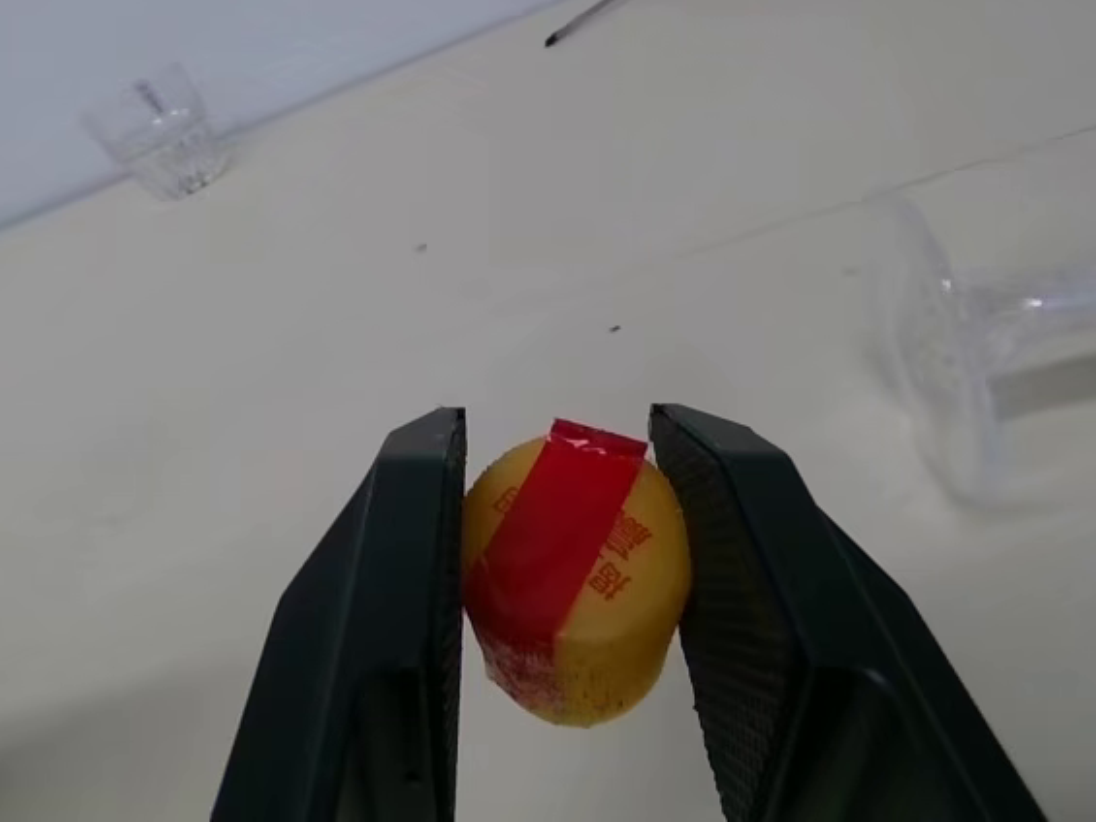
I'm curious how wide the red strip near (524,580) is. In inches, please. 0.4
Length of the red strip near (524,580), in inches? 1.1
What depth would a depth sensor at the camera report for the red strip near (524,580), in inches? 3.0
